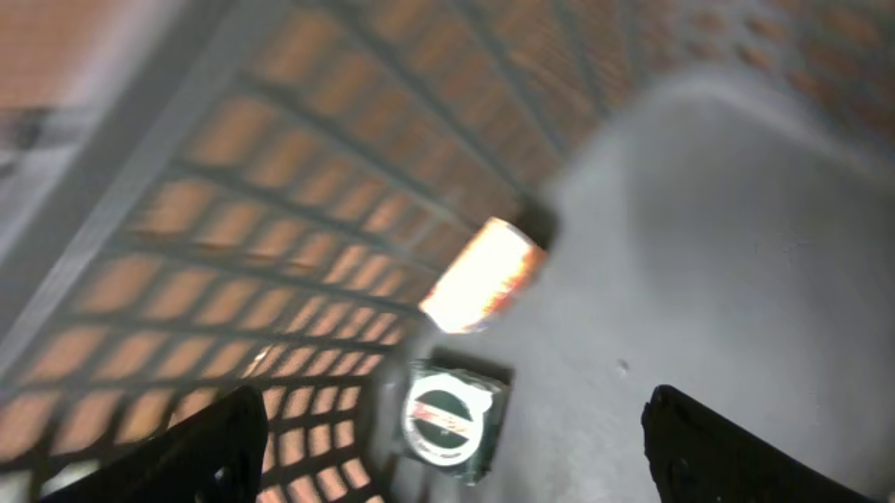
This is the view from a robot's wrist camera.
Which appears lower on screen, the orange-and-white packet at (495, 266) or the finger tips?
The finger tips

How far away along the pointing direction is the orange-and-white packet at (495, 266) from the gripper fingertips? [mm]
169 millimeters

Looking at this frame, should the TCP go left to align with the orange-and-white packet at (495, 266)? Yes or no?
No

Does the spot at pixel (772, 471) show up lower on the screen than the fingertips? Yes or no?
Yes

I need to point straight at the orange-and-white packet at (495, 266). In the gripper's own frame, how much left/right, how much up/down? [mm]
Right by 27 millimeters, down by 54 millimeters

